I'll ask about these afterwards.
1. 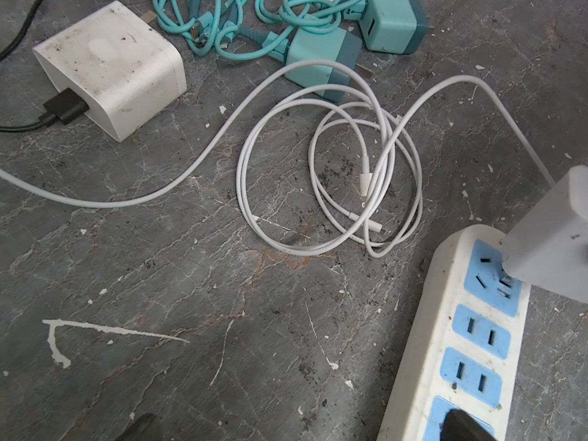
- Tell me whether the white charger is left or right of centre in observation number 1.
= left
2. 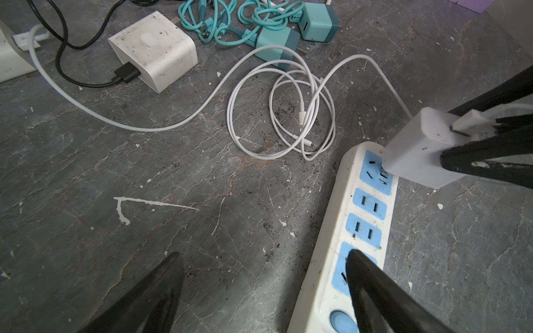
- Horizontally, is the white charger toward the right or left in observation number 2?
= left
